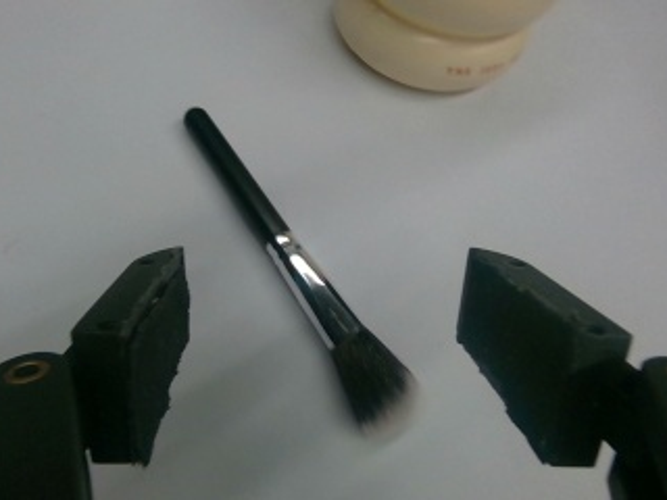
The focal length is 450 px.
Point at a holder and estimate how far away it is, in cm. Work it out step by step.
Location: (432, 46)
Opposite edges: (347, 46), (524, 46)
Span in pixels = 524 - 347 = 177 px
Real span ~ 8.4 cm
Depth = focal length * real span / span in pixels = 450 * 8.4 / 177 = 21.4 cm
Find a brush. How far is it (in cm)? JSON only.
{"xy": [292, 265], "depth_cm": 17.5}
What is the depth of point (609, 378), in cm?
6.8
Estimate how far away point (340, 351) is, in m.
0.162
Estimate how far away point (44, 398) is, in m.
0.061
